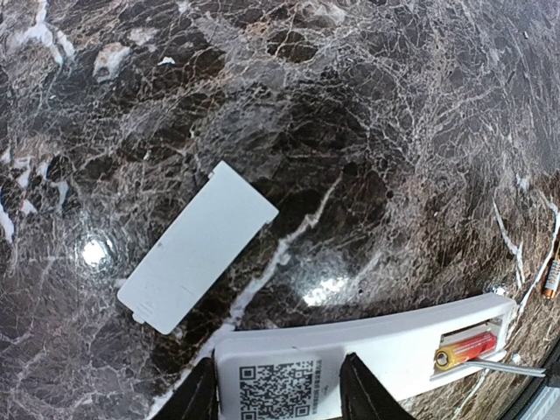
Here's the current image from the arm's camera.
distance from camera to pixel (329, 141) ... 11.0 centimetres
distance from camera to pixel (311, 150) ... 10.9 centimetres
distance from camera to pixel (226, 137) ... 10.2 centimetres
